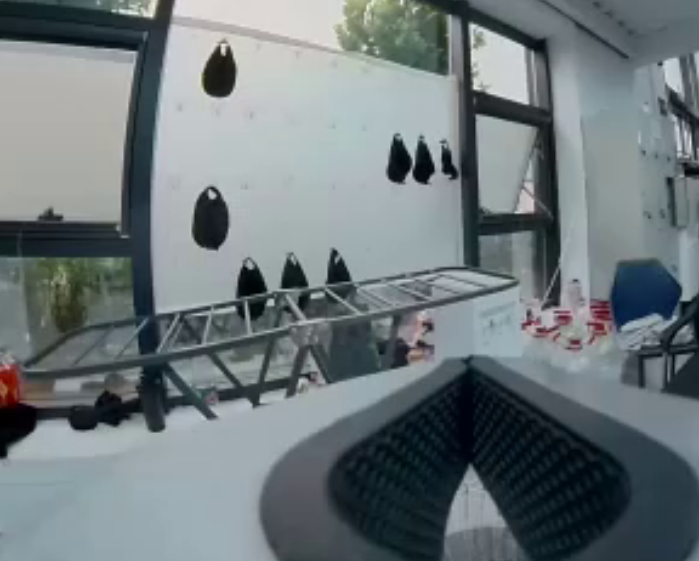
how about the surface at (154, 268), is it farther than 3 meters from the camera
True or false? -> false
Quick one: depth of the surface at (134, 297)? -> approximately 1.41 meters
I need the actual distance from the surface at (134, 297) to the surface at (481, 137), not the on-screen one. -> approximately 2.06 meters
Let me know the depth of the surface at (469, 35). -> approximately 1.88 meters
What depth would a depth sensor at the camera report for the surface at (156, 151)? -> approximately 1.43 meters
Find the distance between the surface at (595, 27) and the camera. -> approximately 1.96 meters
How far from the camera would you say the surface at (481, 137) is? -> approximately 2.12 meters
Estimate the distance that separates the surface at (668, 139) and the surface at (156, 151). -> approximately 3.33 meters
